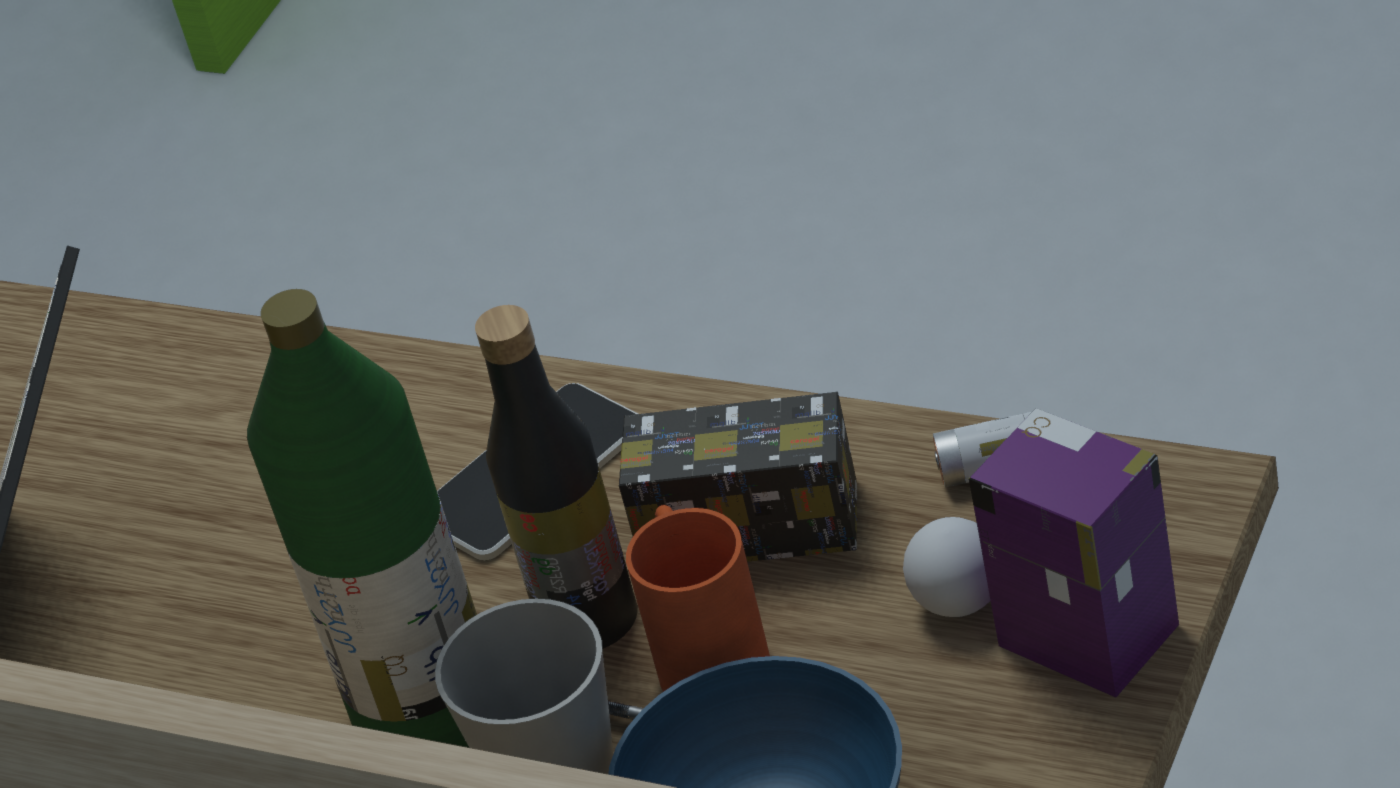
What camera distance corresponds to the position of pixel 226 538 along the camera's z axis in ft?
6.938

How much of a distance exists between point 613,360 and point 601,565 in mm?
1304

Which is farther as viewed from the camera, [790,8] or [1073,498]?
[790,8]

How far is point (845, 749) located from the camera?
6.119 ft

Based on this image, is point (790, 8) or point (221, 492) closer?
point (221, 492)

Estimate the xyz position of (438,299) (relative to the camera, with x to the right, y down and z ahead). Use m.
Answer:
(-0.258, -0.093, 3.362)

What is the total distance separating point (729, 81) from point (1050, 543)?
176.8 centimetres

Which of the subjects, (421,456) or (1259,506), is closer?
(421,456)

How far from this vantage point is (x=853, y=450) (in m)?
2.070

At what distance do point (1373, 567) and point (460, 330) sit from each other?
3.093 feet

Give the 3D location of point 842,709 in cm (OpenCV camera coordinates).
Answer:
(7.8, 17.3, 186.5)

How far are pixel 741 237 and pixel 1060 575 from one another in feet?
5.035

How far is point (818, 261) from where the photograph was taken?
3.298m

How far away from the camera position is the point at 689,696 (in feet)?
6.156

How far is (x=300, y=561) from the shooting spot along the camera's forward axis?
1.848m

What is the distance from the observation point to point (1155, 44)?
3.456 m

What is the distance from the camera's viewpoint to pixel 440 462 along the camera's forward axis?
2131mm
